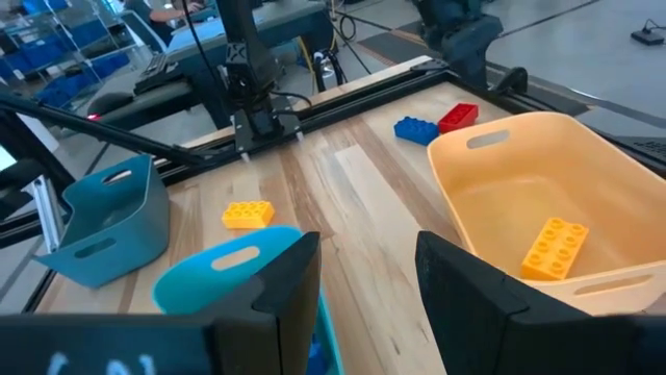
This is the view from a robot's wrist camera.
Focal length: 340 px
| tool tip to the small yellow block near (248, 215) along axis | 31.1 cm |
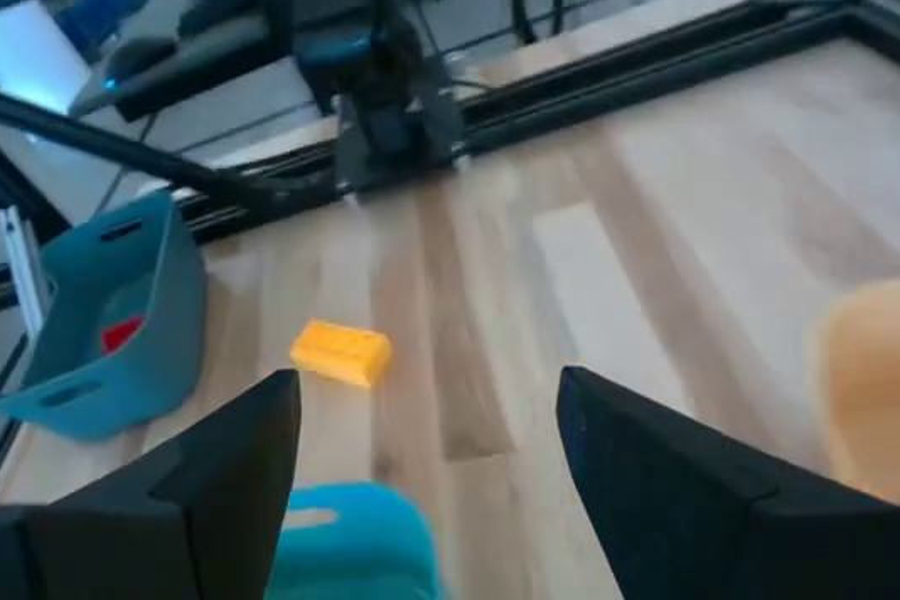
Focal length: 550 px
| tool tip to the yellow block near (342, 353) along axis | 22.7 cm |
